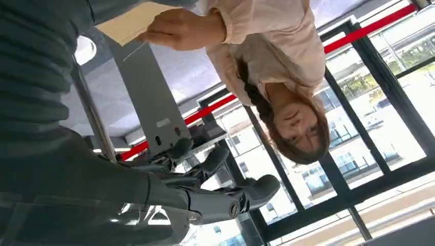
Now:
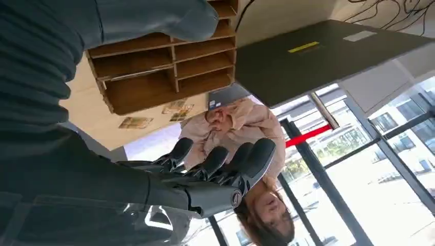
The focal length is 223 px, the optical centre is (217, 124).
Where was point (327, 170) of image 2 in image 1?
[400, 85]
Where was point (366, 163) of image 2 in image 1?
out of view
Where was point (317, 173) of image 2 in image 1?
[386, 88]
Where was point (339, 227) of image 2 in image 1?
[408, 147]
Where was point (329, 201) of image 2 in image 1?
[398, 119]
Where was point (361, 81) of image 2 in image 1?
out of view
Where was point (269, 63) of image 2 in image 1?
out of view
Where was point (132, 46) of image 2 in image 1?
out of view
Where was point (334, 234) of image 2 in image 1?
[401, 154]
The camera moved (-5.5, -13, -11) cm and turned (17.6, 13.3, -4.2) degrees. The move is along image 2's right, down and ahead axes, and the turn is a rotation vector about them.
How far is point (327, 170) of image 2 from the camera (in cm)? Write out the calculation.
In image 1: (400, 85)
Lens distortion: small
Corrected for the turn = (400, 85) rotated by (-17.6, -13.3, 4.2) degrees = (326, 165)
Disparity in y = 165 - 170 = -5 px, too small to triangulate
Depth ≈ 358.0 cm
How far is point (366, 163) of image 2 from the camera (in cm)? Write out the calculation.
In image 1: out of view, so can't triangulate
Depth ≈ 345.3 cm
